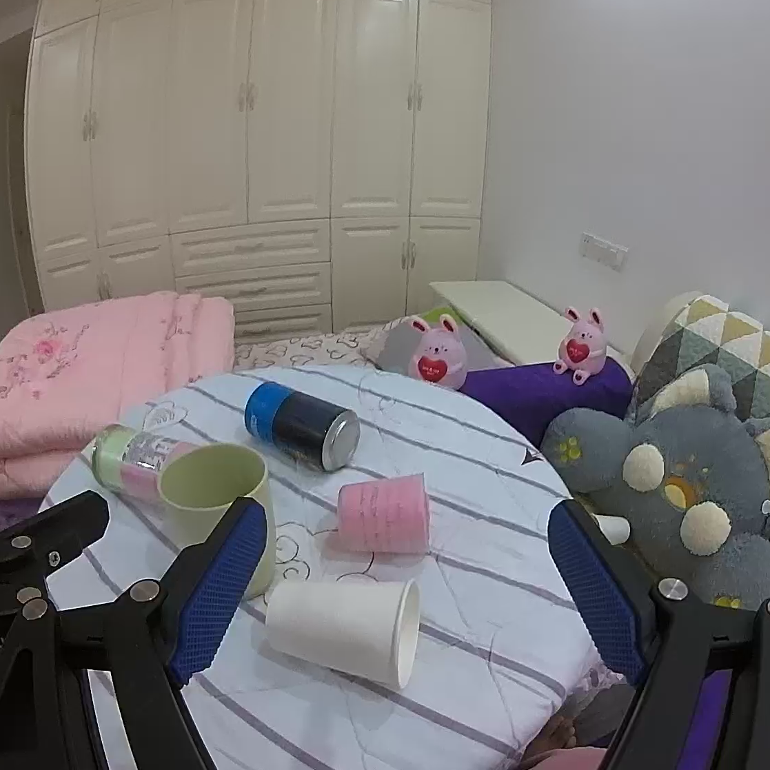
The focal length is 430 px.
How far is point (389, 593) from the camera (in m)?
0.23
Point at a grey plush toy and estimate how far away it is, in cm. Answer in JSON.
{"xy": [701, 482], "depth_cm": 59.9}
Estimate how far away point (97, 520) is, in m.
0.12
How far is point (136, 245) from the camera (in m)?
1.64
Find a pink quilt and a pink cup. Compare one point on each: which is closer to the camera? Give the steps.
Pink quilt: at (65, 373), depth ≈ 85.9 cm
Pink cup: at (383, 516), depth ≈ 30.6 cm
Comparison: 30.6 < 85.9
Answer: pink cup
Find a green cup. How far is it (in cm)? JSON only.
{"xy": [203, 482], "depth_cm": 29.1}
